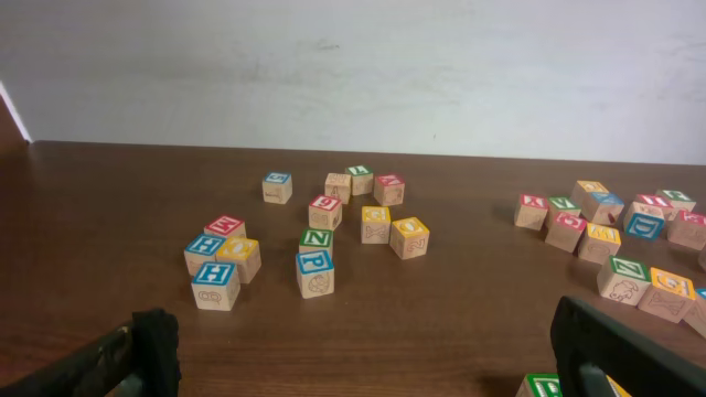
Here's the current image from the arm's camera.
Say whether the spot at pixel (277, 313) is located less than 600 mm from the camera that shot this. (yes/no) yes
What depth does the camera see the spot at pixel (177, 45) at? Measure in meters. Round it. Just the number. 0.54
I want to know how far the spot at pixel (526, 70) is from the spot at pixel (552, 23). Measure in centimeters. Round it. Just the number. 7
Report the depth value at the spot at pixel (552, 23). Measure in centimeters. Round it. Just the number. 52
